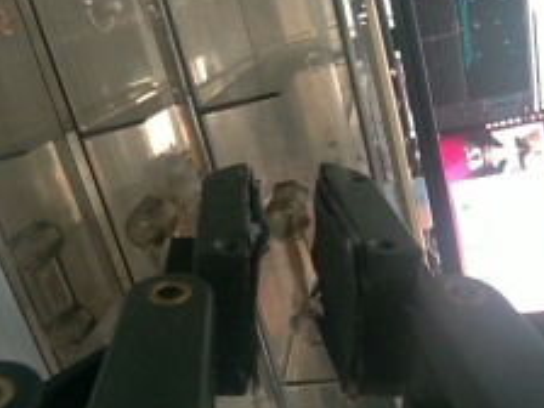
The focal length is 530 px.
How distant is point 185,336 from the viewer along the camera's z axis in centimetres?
6.2

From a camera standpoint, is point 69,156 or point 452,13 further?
point 452,13

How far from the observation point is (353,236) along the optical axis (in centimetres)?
8.0

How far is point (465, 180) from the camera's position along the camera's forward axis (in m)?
1.71

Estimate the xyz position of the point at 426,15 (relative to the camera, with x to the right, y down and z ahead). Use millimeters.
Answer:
(454, -557, 1560)

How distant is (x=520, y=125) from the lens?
164.2 centimetres

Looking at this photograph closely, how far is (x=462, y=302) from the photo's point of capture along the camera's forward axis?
70 millimetres

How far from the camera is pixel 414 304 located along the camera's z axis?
76 mm

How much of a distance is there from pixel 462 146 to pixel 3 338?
169.8 cm

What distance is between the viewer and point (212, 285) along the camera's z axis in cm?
7.6

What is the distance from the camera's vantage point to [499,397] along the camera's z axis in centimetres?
5.5

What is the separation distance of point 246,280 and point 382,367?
0.97 inches

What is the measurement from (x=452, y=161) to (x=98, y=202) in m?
1.69

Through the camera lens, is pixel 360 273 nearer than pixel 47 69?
Yes

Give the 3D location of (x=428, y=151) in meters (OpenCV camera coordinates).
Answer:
(0.316, -0.107, 1.089)

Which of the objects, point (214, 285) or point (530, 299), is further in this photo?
point (530, 299)

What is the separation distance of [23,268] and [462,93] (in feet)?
5.45
